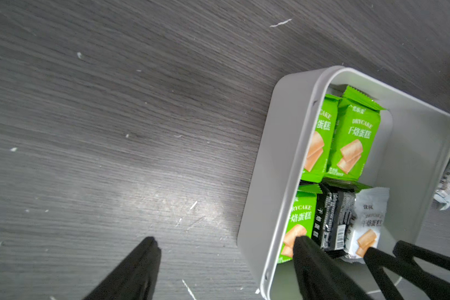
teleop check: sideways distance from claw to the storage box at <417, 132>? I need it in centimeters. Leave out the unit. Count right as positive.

22.4

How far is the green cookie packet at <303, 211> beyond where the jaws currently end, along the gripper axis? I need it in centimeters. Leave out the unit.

6.0

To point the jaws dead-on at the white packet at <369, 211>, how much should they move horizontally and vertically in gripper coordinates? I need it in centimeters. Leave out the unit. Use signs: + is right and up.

(16.4, -6.5)

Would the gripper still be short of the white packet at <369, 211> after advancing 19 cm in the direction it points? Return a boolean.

False

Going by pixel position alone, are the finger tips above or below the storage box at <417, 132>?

Below

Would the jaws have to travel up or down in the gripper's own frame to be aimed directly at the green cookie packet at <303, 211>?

down

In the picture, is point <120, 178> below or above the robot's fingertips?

Above

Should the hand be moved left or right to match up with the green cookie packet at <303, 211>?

right

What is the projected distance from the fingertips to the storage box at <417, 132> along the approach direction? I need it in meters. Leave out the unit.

0.130

